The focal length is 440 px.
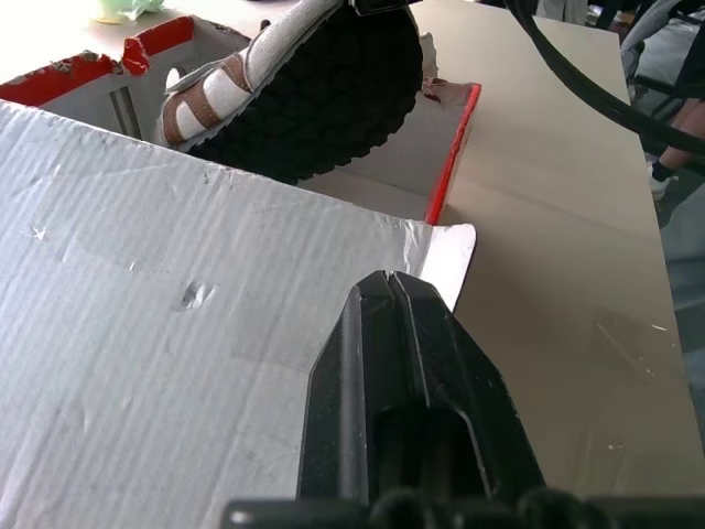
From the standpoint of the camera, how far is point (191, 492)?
3.75 inches

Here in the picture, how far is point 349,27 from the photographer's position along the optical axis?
5.75 inches

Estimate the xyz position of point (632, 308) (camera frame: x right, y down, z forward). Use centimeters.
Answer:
(16.0, 2.4, 24.7)

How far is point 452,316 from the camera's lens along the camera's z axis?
73 mm

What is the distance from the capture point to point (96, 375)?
104 millimetres

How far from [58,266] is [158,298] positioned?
30 millimetres

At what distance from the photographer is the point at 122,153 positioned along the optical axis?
0.127 meters

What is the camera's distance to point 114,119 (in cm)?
18.2

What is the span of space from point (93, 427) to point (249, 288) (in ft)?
0.157

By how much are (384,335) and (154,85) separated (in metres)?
0.176

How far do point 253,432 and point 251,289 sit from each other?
0.035 metres

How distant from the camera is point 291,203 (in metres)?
0.120

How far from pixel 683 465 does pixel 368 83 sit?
20.6 centimetres

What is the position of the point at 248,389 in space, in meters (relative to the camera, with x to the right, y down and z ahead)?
(-0.025, 0.029, 0.102)

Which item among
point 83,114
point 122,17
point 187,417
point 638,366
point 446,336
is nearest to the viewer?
point 446,336

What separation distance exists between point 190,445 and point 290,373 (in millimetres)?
27

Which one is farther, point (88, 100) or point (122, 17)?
point (122, 17)

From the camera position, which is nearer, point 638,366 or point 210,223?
point 210,223

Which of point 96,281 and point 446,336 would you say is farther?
point 96,281

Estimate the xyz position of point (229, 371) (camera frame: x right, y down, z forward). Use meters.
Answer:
(-0.029, 0.025, 0.104)

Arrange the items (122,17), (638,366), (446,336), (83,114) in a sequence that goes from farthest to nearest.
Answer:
(122,17)
(638,366)
(83,114)
(446,336)

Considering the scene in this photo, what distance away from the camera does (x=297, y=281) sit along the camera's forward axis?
11.2 cm

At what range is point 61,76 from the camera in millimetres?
159
